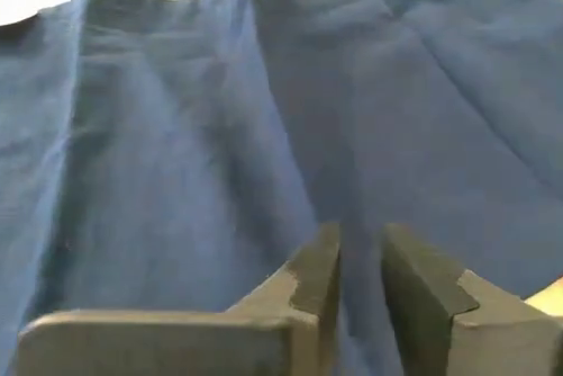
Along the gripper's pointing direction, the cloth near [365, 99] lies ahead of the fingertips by 11.1 centimeters.
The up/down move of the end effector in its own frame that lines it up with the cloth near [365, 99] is 2.6 centimeters up.
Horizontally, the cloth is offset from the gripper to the right.
